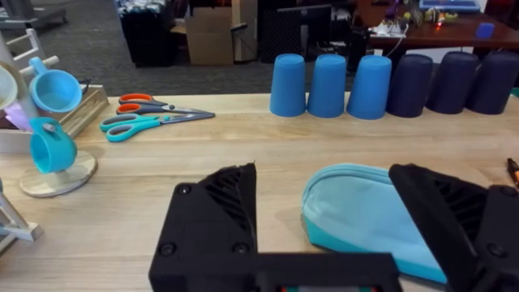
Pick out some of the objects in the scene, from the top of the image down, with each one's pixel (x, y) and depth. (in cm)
1. black computer monitor: [318, 18]; 285.1 cm
2. cardboard box: [208, 34]; 305.1 cm
3. cardboard box: [245, 40]; 316.6 cm
4. blue plastic cup: [495, 79]; 54.4 cm
5. blue plastic cup: [452, 80]; 54.6 cm
6. blue plastic cup: [409, 88]; 54.2 cm
7. blue mug: [56, 91]; 40.4 cm
8. blue plastic cup: [368, 96]; 54.6 cm
9. blue plastic cup: [326, 99]; 55.5 cm
10. blue plastic cup: [288, 99]; 56.2 cm
11. wooden tray: [95, 100]; 61.1 cm
12. teal handled scissors: [131, 103]; 61.0 cm
13. teal handled scissors: [119, 128]; 54.0 cm
14. teal mug: [51, 149]; 37.6 cm
15. orange black pen: [512, 168]; 43.4 cm
16. light blue pouch: [347, 208]; 30.8 cm

